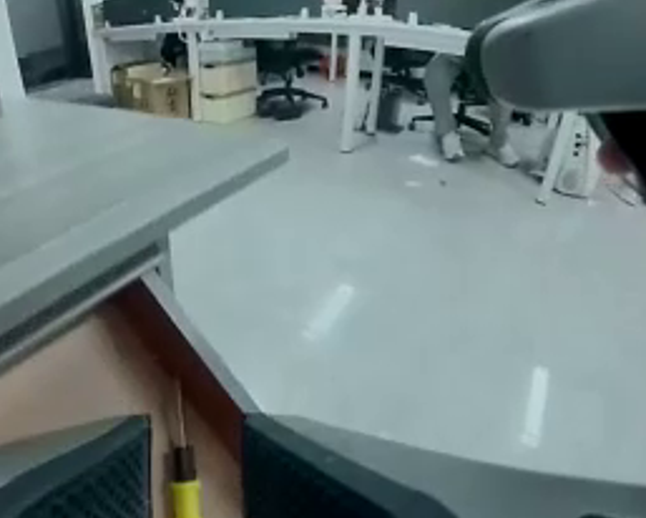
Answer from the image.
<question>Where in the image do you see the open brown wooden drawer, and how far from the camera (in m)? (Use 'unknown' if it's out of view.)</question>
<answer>(49, 403), 0.2 m</answer>
